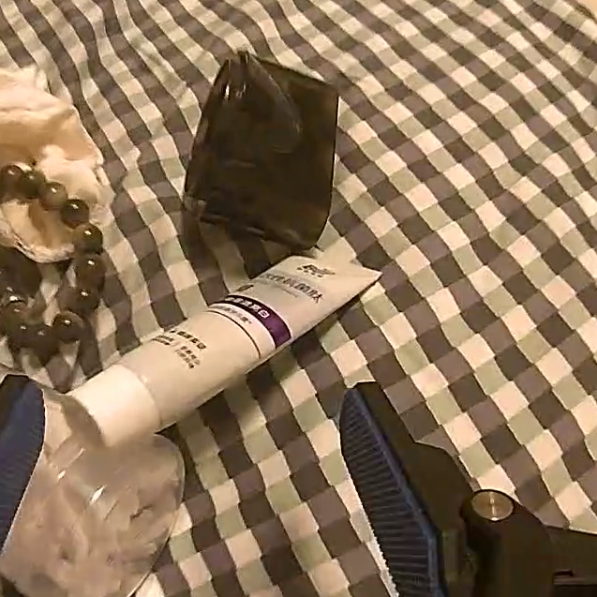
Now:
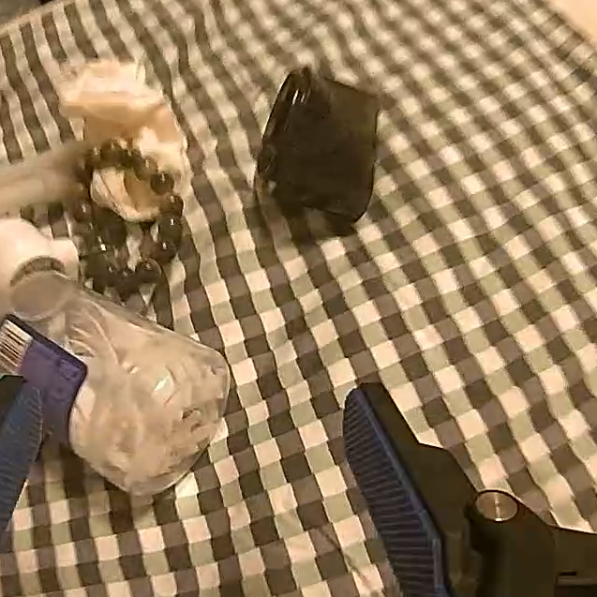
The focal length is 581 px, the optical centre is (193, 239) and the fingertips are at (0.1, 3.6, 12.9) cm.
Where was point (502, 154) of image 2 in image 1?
[489, 135]
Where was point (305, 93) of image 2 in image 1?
[240, 85]
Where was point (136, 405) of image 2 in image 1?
[73, 509]
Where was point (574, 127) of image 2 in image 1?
[567, 96]
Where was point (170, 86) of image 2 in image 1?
[79, 91]
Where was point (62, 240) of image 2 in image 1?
out of view
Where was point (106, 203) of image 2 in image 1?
[11, 244]
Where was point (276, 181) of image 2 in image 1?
[214, 194]
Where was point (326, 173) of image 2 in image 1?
[275, 179]
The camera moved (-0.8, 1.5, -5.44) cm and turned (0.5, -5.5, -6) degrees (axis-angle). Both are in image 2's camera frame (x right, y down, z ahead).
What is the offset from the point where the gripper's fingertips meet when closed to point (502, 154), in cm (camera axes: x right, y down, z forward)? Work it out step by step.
Same point in image 1: (489, 135)
Lens distortion: too large to triangulate
Estimated depth ≈ 25.0 cm
Right of the camera ≈ 15.0 cm
Down from the camera ≈ -4.1 cm
Offset = (right, down, depth) - fingertips = (15.0, -4.1, 25.0) - (0.1, 3.6, 12.9) = (14.9, -7.7, 12.1) cm
If I closed now, would that point be between the fingertips? no
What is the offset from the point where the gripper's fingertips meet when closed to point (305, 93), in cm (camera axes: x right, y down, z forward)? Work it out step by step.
Same point in image 1: (240, 85)
Lens distortion: too large to triangulate
Estimated depth ≈ 25.3 cm
Right of the camera ≈ 5.1 cm
Down from the camera ≈ -6.6 cm
Offset = (right, down, depth) - fingertips = (5.1, -6.6, 25.3) - (0.1, 3.6, 12.9) = (5.0, -10.2, 12.4) cm
If I closed now, would that point be between the fingertips? no
